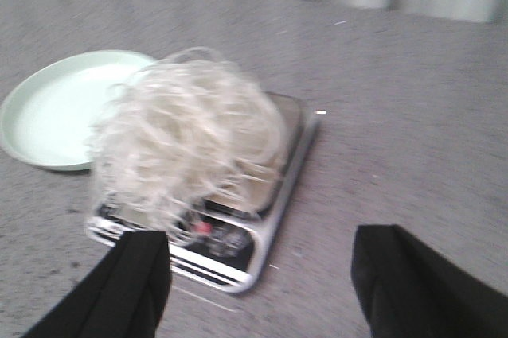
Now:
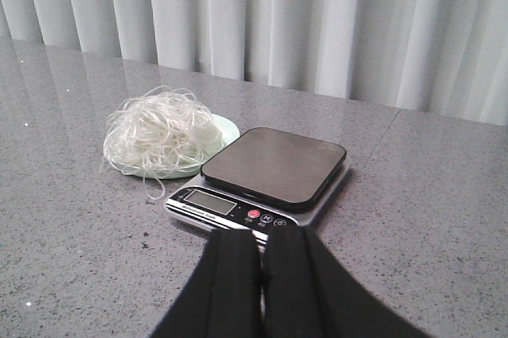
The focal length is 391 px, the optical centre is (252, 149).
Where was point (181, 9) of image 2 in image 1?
out of view
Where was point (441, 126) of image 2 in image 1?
[414, 32]
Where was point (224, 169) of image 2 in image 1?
hidden
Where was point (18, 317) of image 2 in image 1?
out of view
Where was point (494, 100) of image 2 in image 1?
out of view
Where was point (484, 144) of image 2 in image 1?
[463, 57]
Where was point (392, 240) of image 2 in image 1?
hidden
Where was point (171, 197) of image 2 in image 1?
[95, 216]
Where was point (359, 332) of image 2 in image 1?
on the gripper
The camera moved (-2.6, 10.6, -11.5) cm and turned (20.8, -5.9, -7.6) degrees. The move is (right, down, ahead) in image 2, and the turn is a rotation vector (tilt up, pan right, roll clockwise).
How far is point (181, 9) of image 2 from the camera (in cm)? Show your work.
In image 1: out of view, so can't triangulate
Depth ≈ 86.5 cm
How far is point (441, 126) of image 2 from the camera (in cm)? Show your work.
In image 1: (414, 32)
Lens distortion: small
With the camera's turn undone = (414, 32) rotated by (-20.8, 5.9, 7.6) degrees = (463, 200)
Disparity in y = 200 − 126 = 74 px
Pixels from centre = 200 − 149 = 51 px
Depth = (focal length × move down − pixels from centre × move ahead) / disparity = (391 × 10.6 − 51 × (-11.5)) / 74 = (4144.6 − (-586.5)) / 74 = 4731.1 / 74 = 63.9 cm
